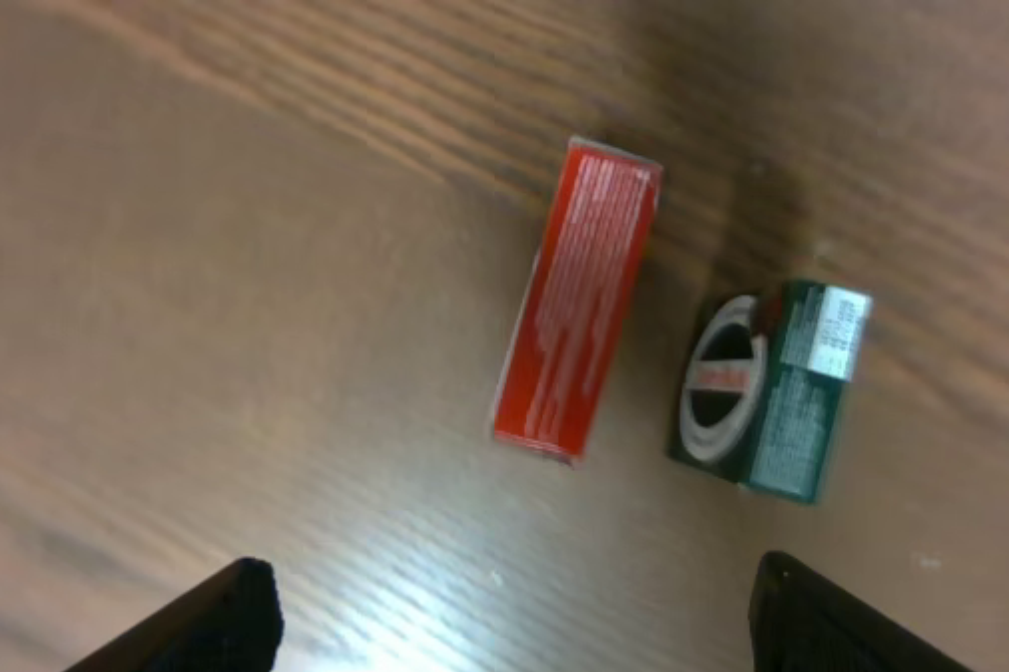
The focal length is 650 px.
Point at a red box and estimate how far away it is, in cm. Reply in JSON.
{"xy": [607, 190], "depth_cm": 18.0}
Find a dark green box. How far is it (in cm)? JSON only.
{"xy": [770, 361], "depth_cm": 18.3}
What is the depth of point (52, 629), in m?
0.25
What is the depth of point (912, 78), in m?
0.25
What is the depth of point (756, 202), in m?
0.25
